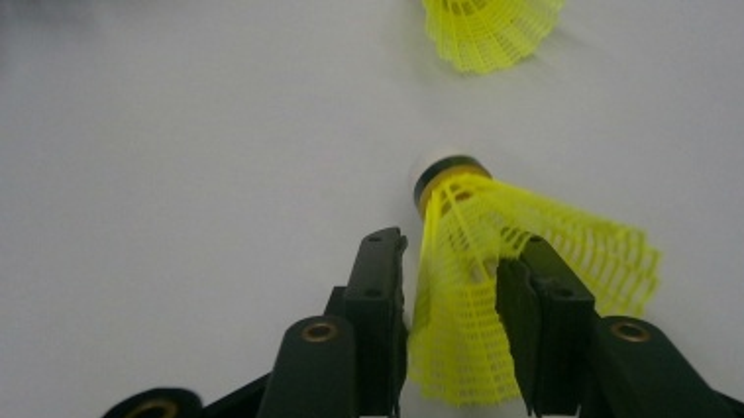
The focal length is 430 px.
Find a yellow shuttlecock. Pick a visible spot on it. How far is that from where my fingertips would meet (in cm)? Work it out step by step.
Where the fingertips would meet: at (449, 260), depth: about 11.2 cm
Yellow shuttlecock: at (487, 34), depth: about 20.4 cm
Forward = object depth - fingertip depth = 20.4 - 11.2 = 9.2 cm
Right of the fingertips: about 2.6 cm
Down from the fingertips: about -10.3 cm
Distance = sqrt(forward^2 + right^2 + down^2) = sqrt(9.2^2 + 2.6^2 + (-10.3)^2) = 14.1 cm
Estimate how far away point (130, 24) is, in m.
0.242
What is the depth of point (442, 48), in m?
0.205
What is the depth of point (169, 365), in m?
0.136
